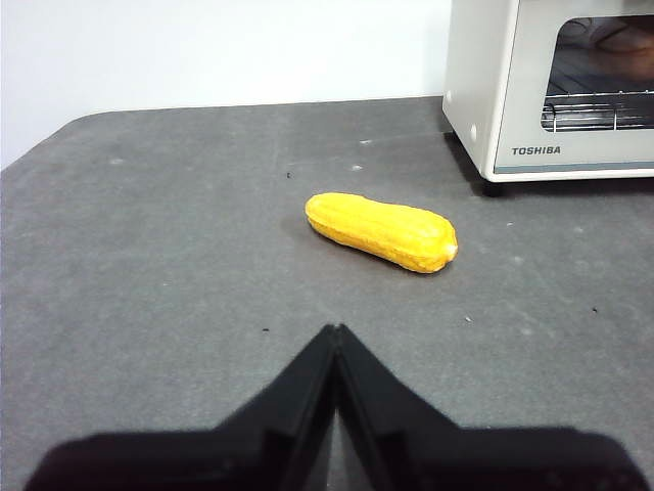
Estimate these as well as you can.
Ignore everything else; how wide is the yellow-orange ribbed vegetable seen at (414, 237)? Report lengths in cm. 4.0 centimeters
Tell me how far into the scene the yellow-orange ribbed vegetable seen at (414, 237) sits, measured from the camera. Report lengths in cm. 32.8 centimeters
